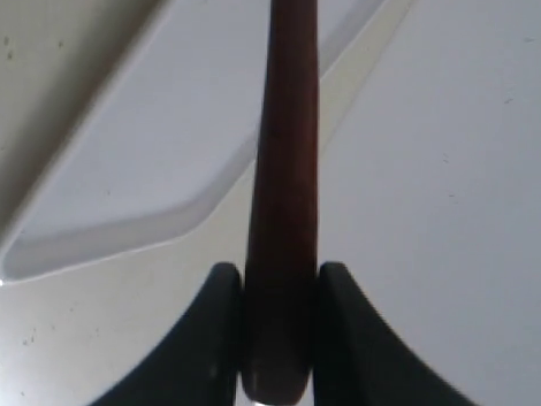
straight-line distance the surface at <386, 169> to the surface at <401, 168> ... 1.7cm
the surface at <493, 182> depth (from camera) ... 45.7cm
farther one between the surface at <418, 154> and the surface at <253, 250> ... the surface at <418, 154>
